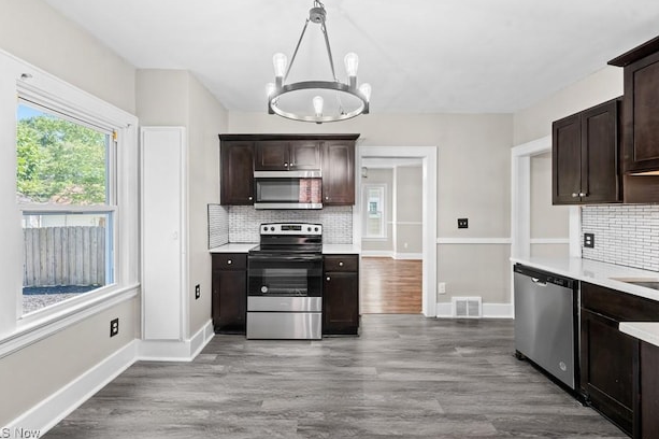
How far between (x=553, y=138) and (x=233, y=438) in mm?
3320

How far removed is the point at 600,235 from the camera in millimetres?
3247

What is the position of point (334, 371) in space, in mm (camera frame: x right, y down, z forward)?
(41, 1215, 3053)

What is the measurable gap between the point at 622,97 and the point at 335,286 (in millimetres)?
2760

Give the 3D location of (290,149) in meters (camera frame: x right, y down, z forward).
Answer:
(-0.43, -0.79, 4.23)

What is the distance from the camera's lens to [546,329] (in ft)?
9.45

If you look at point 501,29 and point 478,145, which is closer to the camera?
point 501,29

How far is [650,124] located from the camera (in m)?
2.25

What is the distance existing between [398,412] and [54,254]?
2404mm

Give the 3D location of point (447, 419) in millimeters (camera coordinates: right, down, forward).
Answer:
(727, 1228, 2366)

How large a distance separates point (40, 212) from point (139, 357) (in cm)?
158

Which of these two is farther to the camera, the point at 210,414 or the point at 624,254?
the point at 624,254

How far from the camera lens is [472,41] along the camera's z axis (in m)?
2.68

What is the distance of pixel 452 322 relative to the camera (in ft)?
14.6

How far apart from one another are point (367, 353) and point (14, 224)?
9.03 feet

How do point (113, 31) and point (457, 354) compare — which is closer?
point (113, 31)

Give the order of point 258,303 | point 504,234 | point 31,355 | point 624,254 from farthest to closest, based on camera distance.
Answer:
point 504,234
point 258,303
point 624,254
point 31,355

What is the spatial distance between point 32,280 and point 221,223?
7.37 feet

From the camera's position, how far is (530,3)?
2192 mm

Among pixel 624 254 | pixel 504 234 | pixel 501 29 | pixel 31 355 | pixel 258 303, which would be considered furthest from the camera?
pixel 504 234

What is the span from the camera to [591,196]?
2854 millimetres

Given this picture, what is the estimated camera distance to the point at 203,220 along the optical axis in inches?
148

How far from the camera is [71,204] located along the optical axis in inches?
98.9
